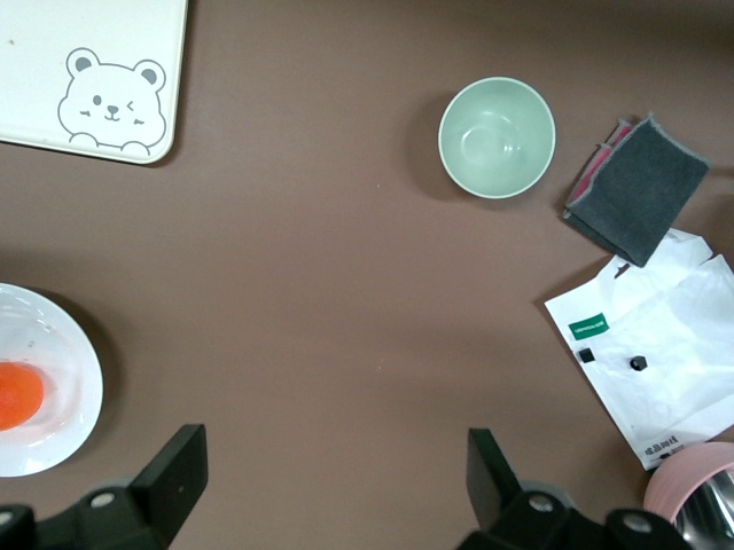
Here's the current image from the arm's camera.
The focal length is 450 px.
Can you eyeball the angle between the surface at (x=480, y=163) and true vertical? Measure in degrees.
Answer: 83
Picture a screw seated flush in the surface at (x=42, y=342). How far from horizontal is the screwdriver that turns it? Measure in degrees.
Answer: 89
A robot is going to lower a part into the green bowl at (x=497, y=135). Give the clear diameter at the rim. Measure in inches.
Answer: 4
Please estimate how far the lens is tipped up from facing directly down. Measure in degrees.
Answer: 8
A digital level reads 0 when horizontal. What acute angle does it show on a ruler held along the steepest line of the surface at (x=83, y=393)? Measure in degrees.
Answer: 30
